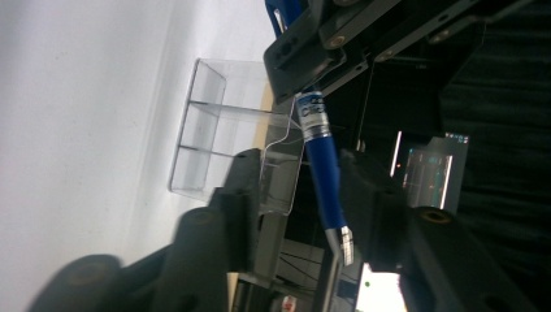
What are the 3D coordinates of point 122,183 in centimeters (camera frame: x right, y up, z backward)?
(-11.2, -2.1, -20.8)

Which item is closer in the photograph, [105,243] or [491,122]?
[105,243]

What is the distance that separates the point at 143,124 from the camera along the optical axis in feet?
0.709

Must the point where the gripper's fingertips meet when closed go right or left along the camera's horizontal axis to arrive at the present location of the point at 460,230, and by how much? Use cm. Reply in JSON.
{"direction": "right", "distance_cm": 3.3}

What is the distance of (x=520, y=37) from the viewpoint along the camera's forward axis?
73.50 inches

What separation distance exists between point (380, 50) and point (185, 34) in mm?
183

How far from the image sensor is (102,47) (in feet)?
0.572

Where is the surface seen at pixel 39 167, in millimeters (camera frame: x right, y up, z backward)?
(-129, -6, -154)

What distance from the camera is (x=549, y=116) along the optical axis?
1.825 metres

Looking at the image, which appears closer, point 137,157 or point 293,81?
point 293,81

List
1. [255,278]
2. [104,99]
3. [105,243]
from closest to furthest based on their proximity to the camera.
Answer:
[104,99], [105,243], [255,278]

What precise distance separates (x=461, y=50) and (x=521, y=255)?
146.5cm

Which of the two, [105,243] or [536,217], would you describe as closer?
[105,243]

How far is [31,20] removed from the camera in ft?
0.457

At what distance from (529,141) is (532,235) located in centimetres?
62.4

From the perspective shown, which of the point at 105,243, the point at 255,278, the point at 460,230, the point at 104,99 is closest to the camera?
the point at 460,230

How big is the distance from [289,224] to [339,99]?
3.269 ft

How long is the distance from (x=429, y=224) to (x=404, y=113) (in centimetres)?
166.3

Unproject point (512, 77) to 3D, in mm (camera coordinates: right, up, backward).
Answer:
(1591, 523, -1875)

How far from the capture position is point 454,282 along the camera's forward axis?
49 millimetres

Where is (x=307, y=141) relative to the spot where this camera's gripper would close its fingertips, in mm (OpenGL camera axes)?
(6, 13, -13)

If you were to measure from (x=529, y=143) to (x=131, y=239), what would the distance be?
7.954 ft

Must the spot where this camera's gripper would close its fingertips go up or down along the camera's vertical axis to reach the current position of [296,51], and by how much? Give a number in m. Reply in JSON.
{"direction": "up", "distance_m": 0.049}

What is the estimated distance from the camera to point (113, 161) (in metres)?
0.197

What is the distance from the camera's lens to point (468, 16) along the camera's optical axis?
10.5 centimetres

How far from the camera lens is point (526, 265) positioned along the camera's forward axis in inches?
72.75

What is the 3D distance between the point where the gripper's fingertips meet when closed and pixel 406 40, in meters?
0.070
